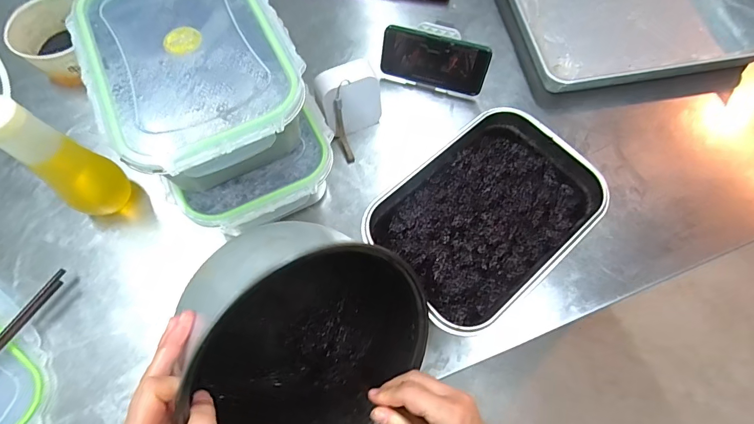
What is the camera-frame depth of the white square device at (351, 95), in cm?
58.9
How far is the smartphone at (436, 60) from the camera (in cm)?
61.4
